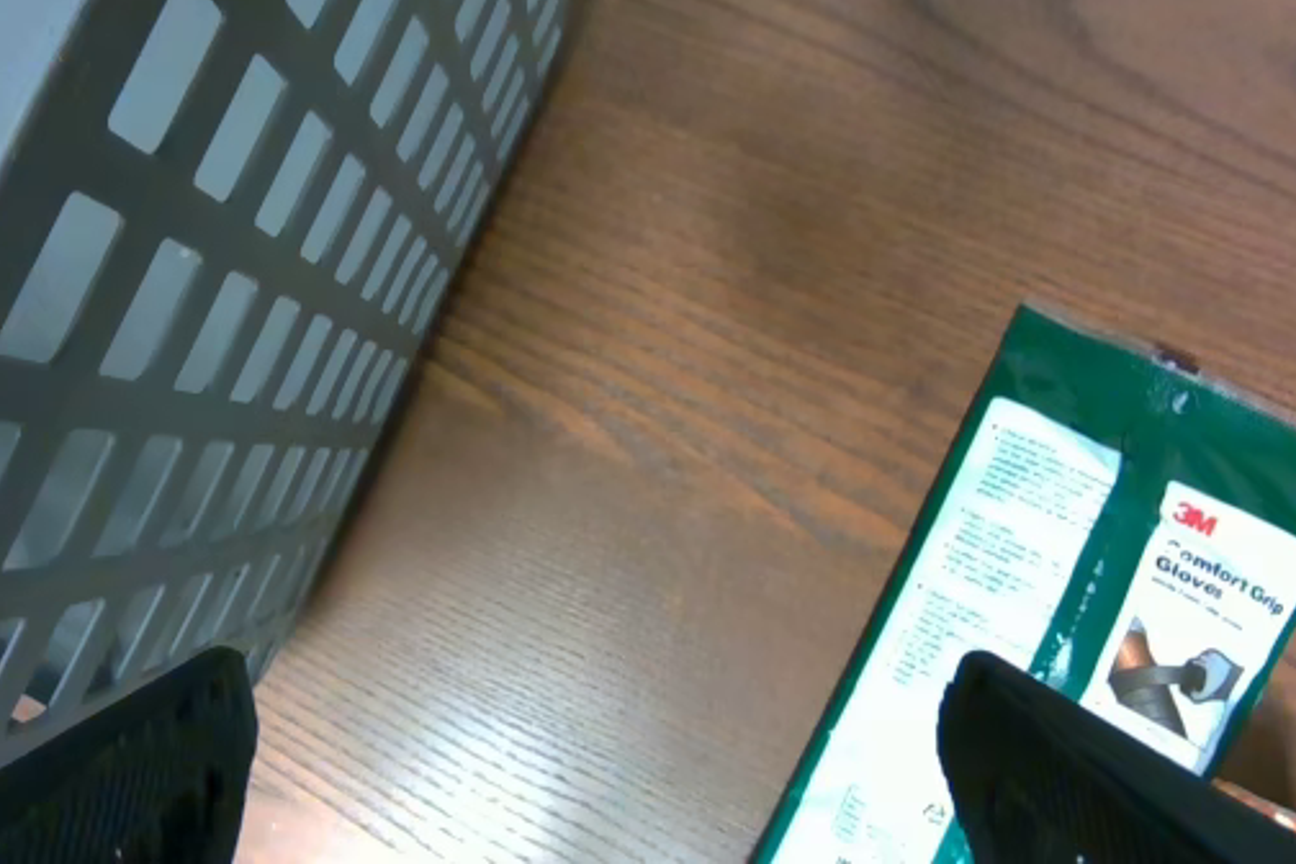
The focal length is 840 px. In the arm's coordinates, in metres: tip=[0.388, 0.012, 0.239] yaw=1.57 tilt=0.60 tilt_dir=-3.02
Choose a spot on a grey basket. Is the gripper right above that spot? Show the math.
Grey basket: pixel (124, 273)
Going straight down, the gripper lands at: (635, 572)
Gap right in the picture: about -0.076 m
Gap up in the picture: about 0.058 m
Picture right, in the arm's axes = (cos(yaw), sin(yaw)) = (cos(1.57), sin(1.57)) = (0.001, 1.000)
Picture up, in the arm's axes = (-sin(yaw), cos(yaw)) = (-1.000, 0.001)
Move = gap right * picture right + gap up * picture up = -0.076 * (0.001, 1.000) + 0.058 * (-1.000, 0.001) = (-0.058, -0.076) m
Goal = tip + move = (0.388, 0.012) + (-0.058, -0.076) = (0.330, -0.064) m
Length of the move = sqrt((-0.058)^2 + (-0.076)^2) = 0.096 m
Lined up (within 0.02 m)? 0.096 >= 0.02, so no
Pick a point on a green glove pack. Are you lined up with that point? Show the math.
Green glove pack: pixel (1130, 531)
Going straight down, the gripper lands at: (635, 572)
Gap right in the picture: about 0.185 m
Gap up in the picture: about 0.018 m
Picture right, in the arm's axes = (cos(yaw), sin(yaw)) = (cos(1.57), sin(1.57)) = (0.001, 1.000)
Picture up, in the arm's axes = (-sin(yaw), cos(yaw)) = (-1.000, 0.001)
Move = gap right * picture right + gap up * picture up = 0.185 * (0.001, 1.000) + 0.018 * (-1.000, 0.001) = (-0.018, 0.185) m
Goal = tip + move = (0.388, 0.012) + (-0.018, 0.185) = (0.370, 0.197) m
Length of the move = sqrt((-0.018)^2 + 0.185^2) = 0.186 m
Lined up (within 0.02 m)? 0.186 >= 0.02, so no
